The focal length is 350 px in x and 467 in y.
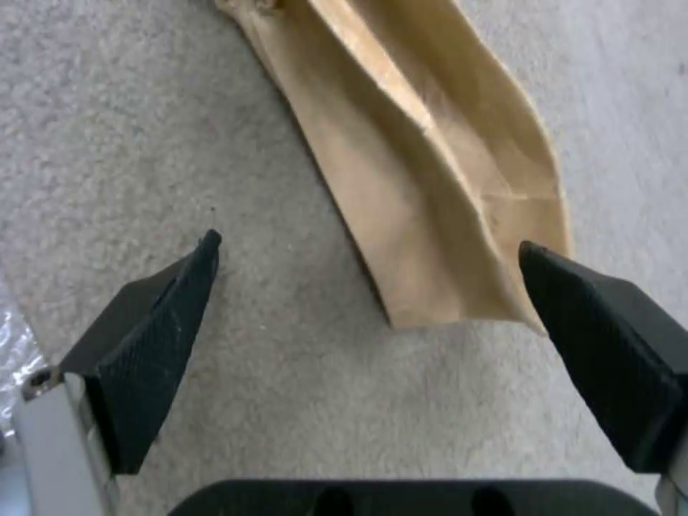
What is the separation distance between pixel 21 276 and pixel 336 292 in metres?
0.097

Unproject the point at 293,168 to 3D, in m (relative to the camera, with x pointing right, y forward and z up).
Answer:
(-0.021, 0.138, 0.027)

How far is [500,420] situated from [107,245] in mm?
174

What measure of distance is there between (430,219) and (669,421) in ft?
0.285

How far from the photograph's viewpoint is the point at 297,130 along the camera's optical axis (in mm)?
141

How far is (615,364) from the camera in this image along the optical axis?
0.265ft

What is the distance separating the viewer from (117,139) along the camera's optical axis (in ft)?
0.362

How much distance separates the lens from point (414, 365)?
153 mm

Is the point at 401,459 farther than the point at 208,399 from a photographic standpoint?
Yes

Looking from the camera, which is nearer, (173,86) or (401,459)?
(173,86)

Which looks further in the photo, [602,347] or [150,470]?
[150,470]

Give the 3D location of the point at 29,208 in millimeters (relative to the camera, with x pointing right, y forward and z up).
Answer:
(-90, 99, 11)

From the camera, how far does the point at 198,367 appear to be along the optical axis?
11.6cm

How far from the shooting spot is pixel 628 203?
0.779 feet

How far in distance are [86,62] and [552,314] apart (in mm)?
154

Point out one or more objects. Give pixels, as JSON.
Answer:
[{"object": "brown paper bag", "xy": [429, 180]}]

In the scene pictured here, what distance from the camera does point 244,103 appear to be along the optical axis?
132 mm

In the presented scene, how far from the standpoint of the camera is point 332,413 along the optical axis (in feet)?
0.442
